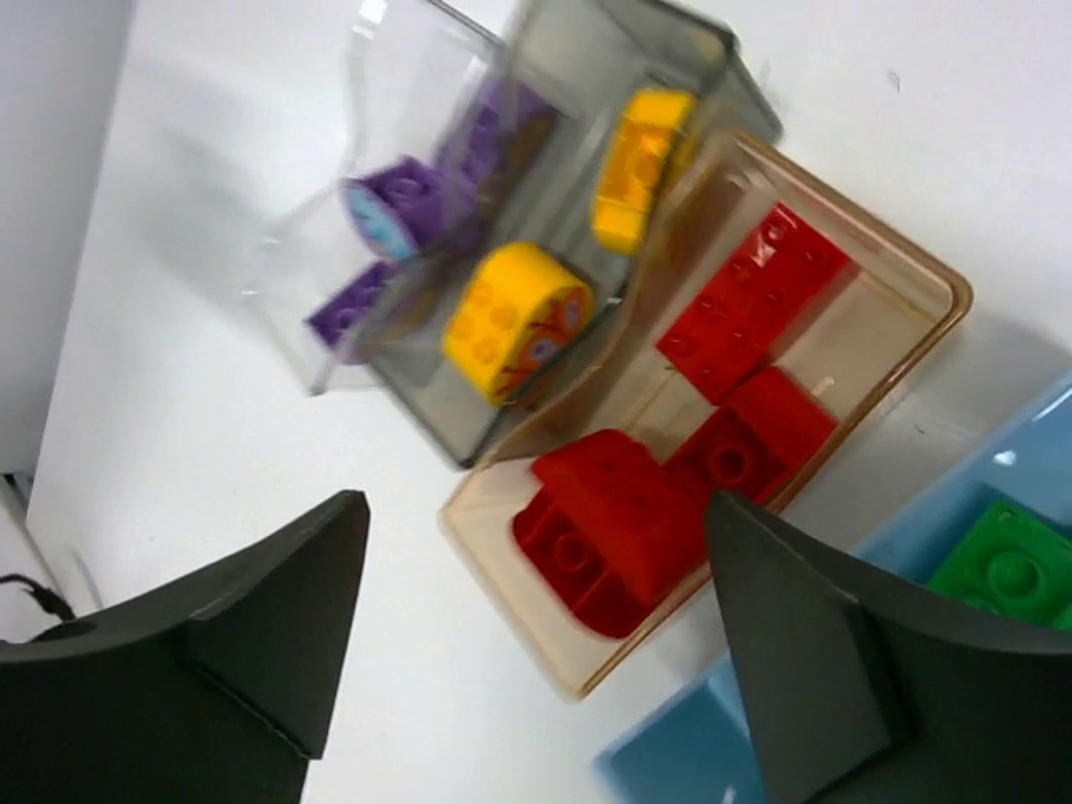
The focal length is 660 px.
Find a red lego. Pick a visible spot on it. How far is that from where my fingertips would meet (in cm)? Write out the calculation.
Where the fingertips would meet: at (535, 506), depth ≈ 14.9 cm
Red lego: at (788, 272), depth ≈ 21.1 cm
Ahead = object depth - fingertip depth = 21.1 - 14.9 = 6.2 cm
Right of the fingertips ≈ 8.0 cm
Down from the fingertips ≈ -6.6 cm
Distance = √(ahead² + right² + down²) = √(6.2² + 8.0² + (-6.6)²) = 12.1 cm
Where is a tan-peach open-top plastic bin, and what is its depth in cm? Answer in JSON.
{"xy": [901, 300], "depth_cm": 21.0}
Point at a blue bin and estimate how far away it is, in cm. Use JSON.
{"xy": [690, 754], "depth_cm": 21.4}
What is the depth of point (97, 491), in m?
0.56
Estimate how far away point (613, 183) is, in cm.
24.5
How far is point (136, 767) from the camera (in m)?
0.07
